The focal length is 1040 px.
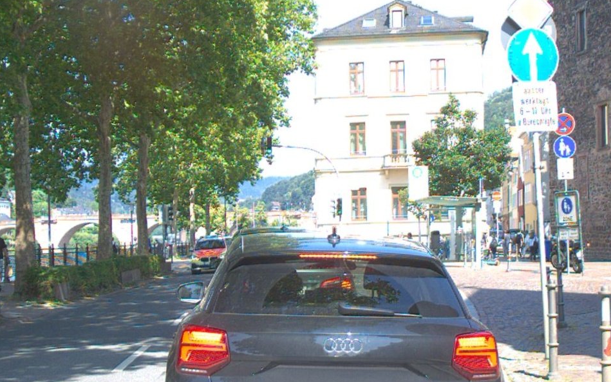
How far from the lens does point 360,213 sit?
69217 millimetres

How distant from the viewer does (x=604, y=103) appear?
160 ft

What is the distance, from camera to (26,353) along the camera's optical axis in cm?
1420

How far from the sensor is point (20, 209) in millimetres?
27210

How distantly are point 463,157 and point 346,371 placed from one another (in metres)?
38.8

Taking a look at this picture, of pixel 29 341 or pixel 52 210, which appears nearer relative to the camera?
pixel 29 341

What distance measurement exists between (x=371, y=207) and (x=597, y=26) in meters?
23.1

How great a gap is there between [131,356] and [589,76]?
4147 cm

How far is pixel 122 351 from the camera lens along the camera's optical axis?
13797 millimetres

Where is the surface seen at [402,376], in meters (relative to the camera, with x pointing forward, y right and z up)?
(5.04, 0.47, -0.86)

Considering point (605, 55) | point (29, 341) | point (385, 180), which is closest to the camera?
point (29, 341)

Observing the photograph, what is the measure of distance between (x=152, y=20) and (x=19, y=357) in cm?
1813

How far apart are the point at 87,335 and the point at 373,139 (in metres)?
53.4

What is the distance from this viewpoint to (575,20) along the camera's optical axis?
52183 millimetres

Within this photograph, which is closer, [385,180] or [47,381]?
[47,381]

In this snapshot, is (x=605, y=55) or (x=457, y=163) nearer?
(x=457, y=163)

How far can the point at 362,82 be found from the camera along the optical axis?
2734 inches

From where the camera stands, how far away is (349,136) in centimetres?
6940

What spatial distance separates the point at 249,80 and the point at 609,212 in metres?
20.2

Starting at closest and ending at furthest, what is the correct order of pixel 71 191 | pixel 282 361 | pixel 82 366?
pixel 282 361 < pixel 82 366 < pixel 71 191

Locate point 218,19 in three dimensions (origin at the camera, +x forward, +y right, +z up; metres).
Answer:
(32.92, -2.73, 5.11)

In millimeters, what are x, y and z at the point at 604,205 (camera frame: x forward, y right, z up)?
(48875, 14049, -663)

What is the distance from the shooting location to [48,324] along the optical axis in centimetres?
1968
